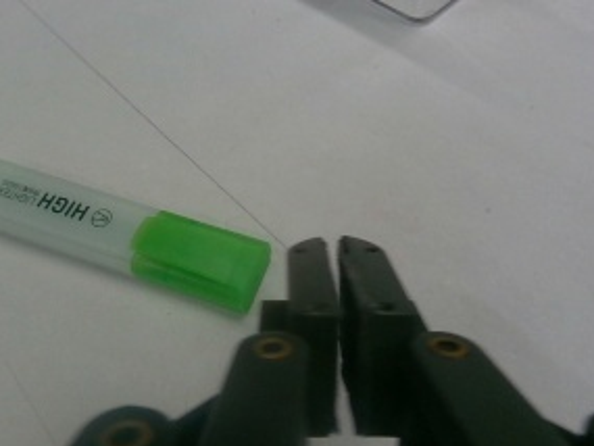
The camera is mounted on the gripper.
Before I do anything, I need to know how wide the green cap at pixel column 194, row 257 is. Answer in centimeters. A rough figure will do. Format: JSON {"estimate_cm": 2}
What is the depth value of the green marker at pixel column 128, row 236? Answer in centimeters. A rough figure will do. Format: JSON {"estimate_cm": 15}
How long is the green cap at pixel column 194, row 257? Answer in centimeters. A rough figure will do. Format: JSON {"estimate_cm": 4}
